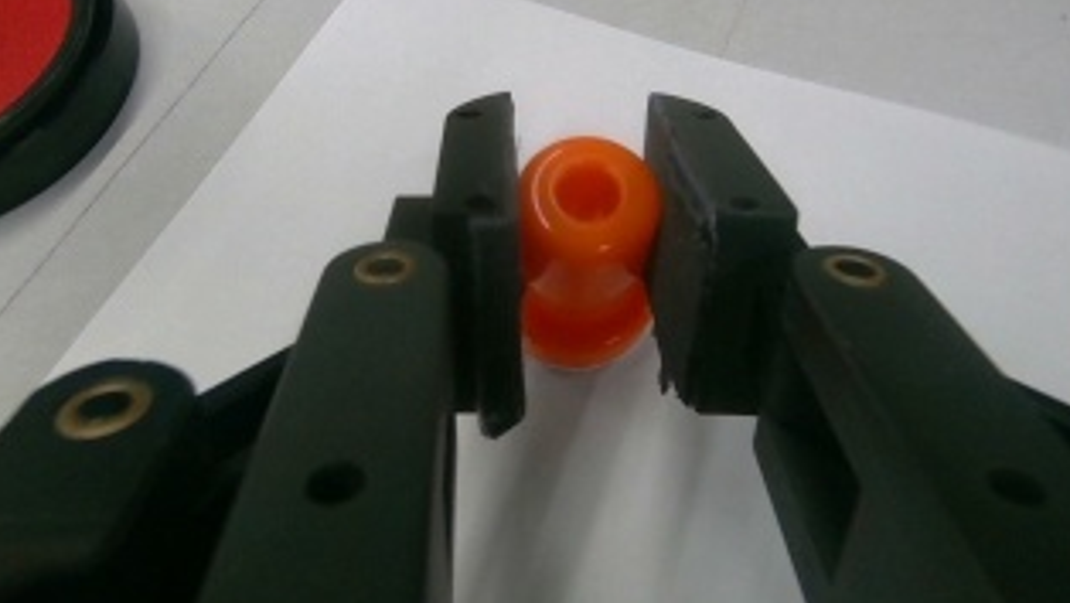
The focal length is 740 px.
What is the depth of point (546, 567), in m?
0.099
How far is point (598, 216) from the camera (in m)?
0.100
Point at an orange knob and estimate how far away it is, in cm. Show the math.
Pixel: (584, 189)
Edge pixels: (589, 137), (589, 366)
Apparent span = 366 - 137 = 229 px
True span: about 3.3 cm
Depth = focal length * true span / apparent span = 740 * 3.3 / 229 = 10.7 cm
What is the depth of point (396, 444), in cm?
5.3
